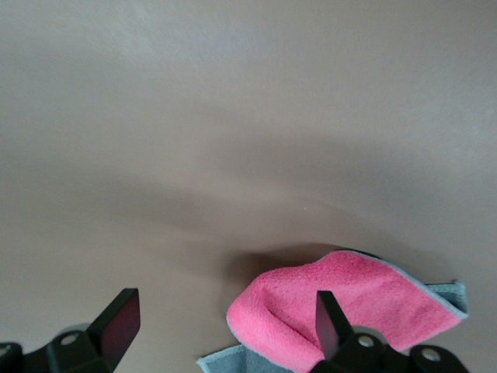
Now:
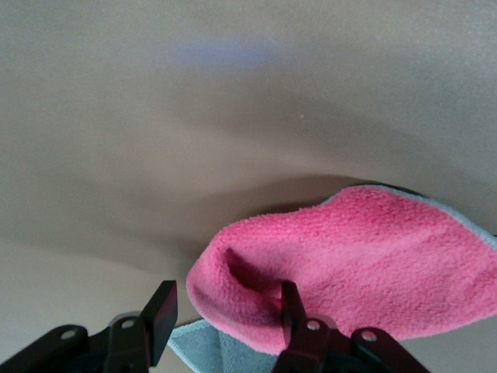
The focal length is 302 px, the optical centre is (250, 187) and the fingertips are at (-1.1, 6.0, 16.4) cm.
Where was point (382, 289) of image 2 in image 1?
[358, 320]
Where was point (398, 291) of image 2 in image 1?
[369, 321]
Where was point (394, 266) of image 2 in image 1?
[365, 304]
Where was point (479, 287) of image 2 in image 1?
[418, 318]
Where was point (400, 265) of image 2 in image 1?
[368, 303]
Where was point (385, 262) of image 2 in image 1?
[358, 301]
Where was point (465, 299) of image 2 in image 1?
[411, 326]
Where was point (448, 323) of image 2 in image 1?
[402, 344]
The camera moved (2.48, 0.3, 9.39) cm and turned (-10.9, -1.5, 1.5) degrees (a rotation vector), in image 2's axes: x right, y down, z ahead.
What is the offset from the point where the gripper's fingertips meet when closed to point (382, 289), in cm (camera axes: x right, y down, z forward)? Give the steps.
Same point in image 1: (358, 320)
Lens distortion: small
With the camera's turn undone = (358, 320) rotated by (10.9, 1.5, -1.5) degrees = (363, 254)
Shift in y = 254 - 289 = -35 px
Pixels from centre = 254 - 187 = 67 px
Depth = (focal length × move down - pixels from centre × move ahead) / shift = (302 × 0.3 - 67 × 9.39) / (-35) = (90.6 - 629.13) / (-35) = -538.53 / (-35) = 15.4 cm
Right of the camera = (x - centre x) × depth / focal length = (382 - 250) × 15.4 / 302 = 6.7 cm
Down from the camera = (y - centre y) × depth / focal length = (289 - 187) × 15.4 / 302 = 5.2 cm
Offset = (right, down, depth) - fingertips = (6.7, 5.2, 15.4) - (-1.1, 6.0, 16.4) = (7.8, -0.8, -1.0) cm
Would the fingertips close on that exact spot? no
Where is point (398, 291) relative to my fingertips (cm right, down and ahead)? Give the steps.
Same point in image 1: (369, 321)
Lens distortion: small
With the camera's turn undone = (369, 321) rotated by (10.9, 1.5, -1.5) degrees = (373, 255)
Shift in y = 255 - 291 = -36 px
Pixels from centre = 255 - 187 = 68 px
Depth = (focal length × move down - pixels from centre × move ahead) / shift = (302 × 0.3 - 68 × 9.39) / (-36) = (90.6 - 638.52) / (-36) = -547.92 / (-36) = 15.2 cm
Right of the camera ≈ 7.6 cm
Down from the camera ≈ 5.3 cm
Offset = (right, down, depth) - fingertips = (7.6, 5.3, 15.2) - (-1.1, 6.0, 16.4) = (8.7, -0.7, -1.2) cm
Would the fingertips close on that exact spot? no
